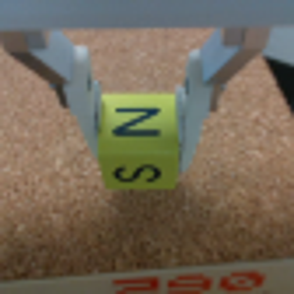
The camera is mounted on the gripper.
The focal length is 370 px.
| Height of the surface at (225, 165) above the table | 0.0 cm |
